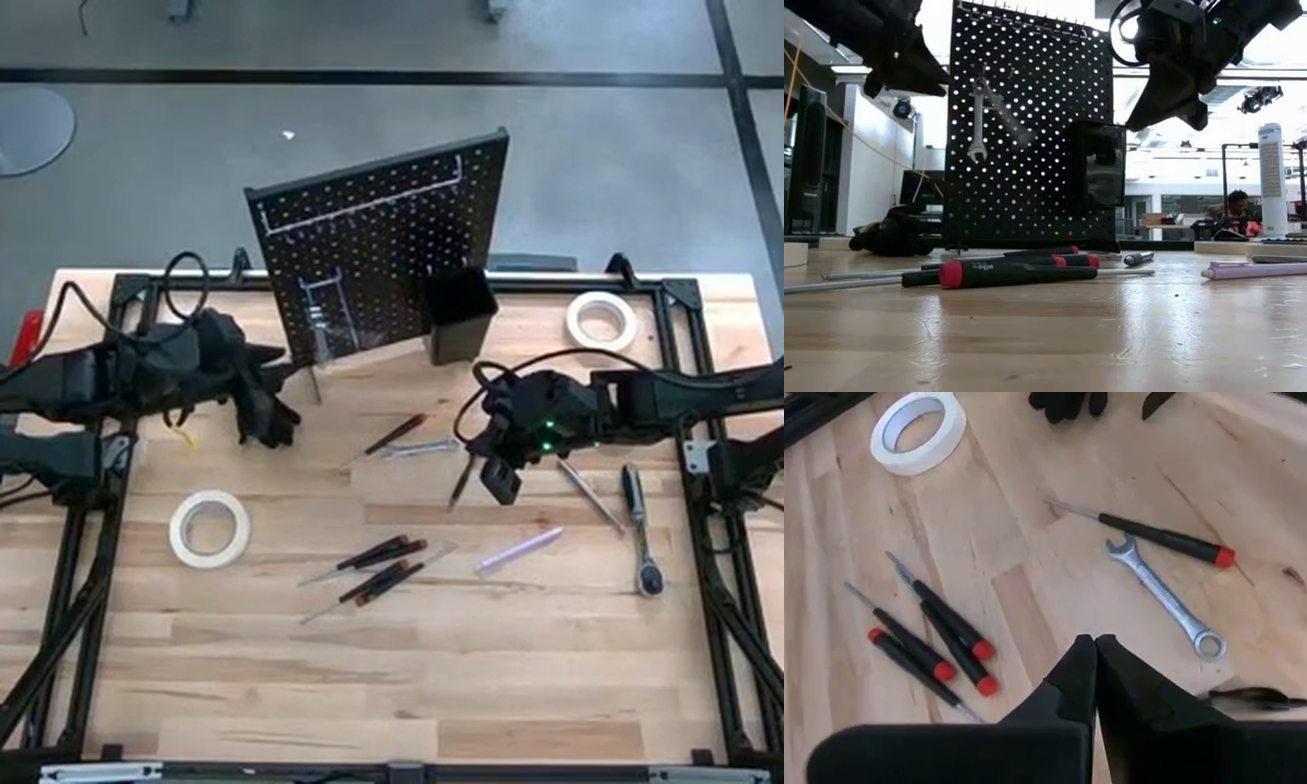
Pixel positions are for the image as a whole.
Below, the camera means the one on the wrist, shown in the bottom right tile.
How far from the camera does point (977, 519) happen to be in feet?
1.14

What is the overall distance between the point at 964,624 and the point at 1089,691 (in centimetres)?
23.8

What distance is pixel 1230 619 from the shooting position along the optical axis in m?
0.24

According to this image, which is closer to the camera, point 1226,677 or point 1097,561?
point 1226,677

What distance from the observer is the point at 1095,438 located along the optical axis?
33.9 cm

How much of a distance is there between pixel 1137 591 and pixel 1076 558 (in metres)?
0.06

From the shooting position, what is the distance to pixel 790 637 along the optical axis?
36.7cm

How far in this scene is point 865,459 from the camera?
0.44 meters

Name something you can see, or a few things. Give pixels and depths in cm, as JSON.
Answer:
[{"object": "wrench", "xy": [1165, 599], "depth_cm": 25.7}]

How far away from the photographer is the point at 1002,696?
0.890 feet

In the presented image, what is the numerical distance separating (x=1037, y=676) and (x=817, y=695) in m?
0.21

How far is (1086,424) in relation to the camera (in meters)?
0.35

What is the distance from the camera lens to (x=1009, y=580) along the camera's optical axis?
30.9 cm

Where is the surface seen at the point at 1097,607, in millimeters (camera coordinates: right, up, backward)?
(41, -15, -273)

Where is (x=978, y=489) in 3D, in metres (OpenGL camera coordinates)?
(-0.067, 0.100, -0.362)

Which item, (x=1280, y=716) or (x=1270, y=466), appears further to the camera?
(x=1270, y=466)

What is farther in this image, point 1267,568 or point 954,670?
point 954,670

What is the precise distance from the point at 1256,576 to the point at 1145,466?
5.27 inches
